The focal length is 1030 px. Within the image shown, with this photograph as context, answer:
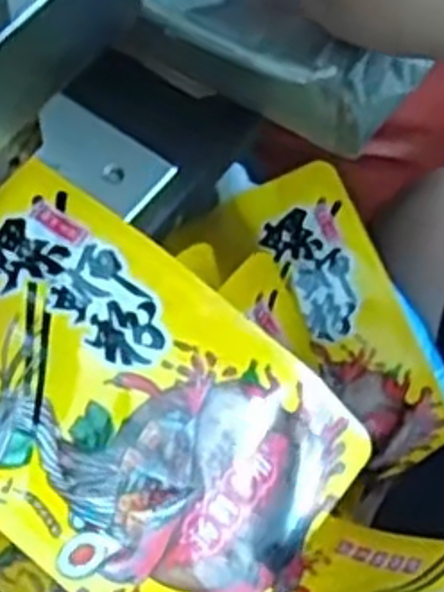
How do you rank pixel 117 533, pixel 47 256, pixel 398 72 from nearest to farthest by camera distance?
pixel 117 533
pixel 47 256
pixel 398 72

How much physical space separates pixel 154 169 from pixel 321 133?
0.073m

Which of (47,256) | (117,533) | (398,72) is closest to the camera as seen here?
(117,533)

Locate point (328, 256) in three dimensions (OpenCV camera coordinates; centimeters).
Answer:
(5.9, -2.2, 58.1)

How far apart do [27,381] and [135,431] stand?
41 millimetres

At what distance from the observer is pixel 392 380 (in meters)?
0.573

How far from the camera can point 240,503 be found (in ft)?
1.119

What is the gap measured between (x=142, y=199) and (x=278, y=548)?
6.82 inches

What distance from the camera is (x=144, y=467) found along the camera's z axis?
339 millimetres

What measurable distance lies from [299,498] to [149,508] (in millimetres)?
54

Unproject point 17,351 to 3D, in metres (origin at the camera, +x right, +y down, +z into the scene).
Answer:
(-0.071, 0.019, 0.352)

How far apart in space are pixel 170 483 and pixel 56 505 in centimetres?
3.8

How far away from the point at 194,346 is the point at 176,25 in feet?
0.479

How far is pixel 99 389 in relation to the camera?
0.347m

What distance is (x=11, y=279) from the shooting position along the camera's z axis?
14.23 inches

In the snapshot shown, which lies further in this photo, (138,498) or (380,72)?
(380,72)

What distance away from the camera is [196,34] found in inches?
16.86

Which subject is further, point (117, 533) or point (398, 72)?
point (398, 72)

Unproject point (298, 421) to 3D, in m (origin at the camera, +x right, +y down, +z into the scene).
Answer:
(0.026, 0.044, 0.365)

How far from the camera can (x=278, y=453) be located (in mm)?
355

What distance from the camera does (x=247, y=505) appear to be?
1.120 feet

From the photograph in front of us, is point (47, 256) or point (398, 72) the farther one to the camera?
point (398, 72)

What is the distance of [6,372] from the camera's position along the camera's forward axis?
350mm
